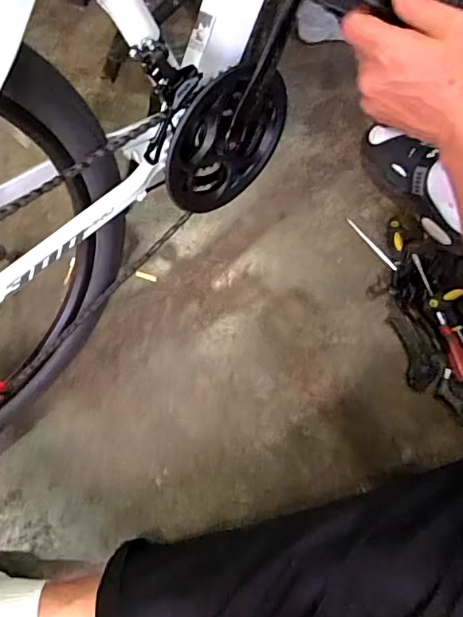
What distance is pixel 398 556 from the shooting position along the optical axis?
0.532 m

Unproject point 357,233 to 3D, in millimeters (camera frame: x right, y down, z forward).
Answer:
(202, -129, 888)

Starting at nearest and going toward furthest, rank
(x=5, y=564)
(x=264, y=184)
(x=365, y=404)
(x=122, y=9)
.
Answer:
(x=122, y=9)
(x=5, y=564)
(x=365, y=404)
(x=264, y=184)

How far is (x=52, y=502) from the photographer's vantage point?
0.742 meters

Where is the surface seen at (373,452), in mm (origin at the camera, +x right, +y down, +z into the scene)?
(192, 199, 782)

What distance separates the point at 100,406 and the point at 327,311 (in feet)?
1.262

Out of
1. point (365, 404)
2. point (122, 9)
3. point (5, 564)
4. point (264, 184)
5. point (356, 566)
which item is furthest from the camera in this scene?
point (264, 184)

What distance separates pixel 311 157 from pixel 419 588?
2.177 feet

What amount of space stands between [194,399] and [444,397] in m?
0.360

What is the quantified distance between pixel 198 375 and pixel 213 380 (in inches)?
0.98

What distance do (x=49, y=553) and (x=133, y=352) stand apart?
1.004 feet

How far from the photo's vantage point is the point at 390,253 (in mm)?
879

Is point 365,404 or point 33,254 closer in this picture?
point 33,254

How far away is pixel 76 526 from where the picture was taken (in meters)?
0.735

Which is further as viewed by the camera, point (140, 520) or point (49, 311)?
point (49, 311)

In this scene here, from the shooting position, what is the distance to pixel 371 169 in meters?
0.916

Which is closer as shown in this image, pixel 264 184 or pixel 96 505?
pixel 96 505

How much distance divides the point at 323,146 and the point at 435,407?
1.530 feet

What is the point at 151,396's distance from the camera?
79.3 centimetres

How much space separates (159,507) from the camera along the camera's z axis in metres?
0.747

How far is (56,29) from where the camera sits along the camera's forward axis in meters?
0.969

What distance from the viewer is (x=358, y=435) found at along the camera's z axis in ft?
2.588

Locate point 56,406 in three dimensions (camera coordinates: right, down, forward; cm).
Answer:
(-27.3, 14.8, 77.5)
